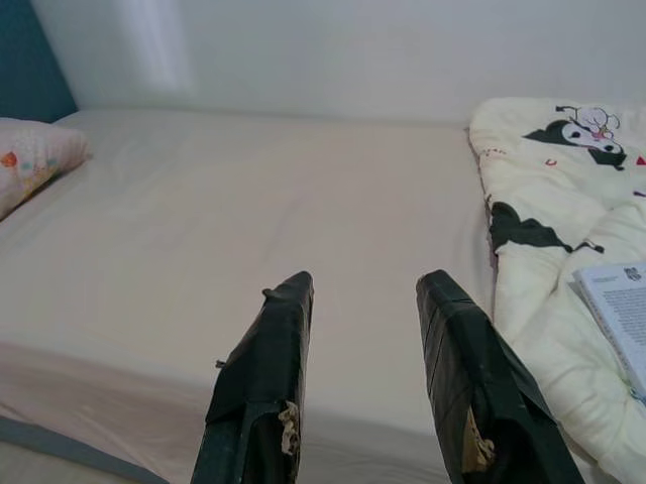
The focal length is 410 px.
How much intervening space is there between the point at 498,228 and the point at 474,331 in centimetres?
62.6

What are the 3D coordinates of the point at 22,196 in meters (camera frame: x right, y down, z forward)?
(-0.612, -0.084, 0.848)

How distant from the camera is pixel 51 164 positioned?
0.896 m

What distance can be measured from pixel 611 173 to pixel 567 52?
341 mm

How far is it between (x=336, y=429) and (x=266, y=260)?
0.972ft

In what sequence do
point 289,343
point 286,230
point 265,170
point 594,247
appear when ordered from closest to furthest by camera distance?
point 289,343
point 594,247
point 286,230
point 265,170

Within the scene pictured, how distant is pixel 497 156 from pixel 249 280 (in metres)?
0.544

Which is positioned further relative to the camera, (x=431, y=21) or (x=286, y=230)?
(x=431, y=21)

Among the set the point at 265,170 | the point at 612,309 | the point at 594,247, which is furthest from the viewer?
the point at 265,170

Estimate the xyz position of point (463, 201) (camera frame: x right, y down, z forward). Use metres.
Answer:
(0.268, -0.068, 0.776)

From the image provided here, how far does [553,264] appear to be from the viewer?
564 mm

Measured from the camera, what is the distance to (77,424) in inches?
24.44

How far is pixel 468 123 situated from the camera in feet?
3.448

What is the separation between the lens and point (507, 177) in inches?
29.41

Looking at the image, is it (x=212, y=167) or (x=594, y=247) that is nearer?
(x=594, y=247)

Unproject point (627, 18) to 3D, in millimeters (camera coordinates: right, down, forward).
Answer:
(633, -451, 855)

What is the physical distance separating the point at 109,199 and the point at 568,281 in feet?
2.720

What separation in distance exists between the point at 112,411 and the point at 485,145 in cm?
83.3

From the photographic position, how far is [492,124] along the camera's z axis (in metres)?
0.924

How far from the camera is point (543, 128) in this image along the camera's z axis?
34.96 inches

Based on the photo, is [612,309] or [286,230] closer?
[612,309]

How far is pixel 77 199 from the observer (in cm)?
86.1

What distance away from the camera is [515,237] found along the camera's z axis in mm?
613
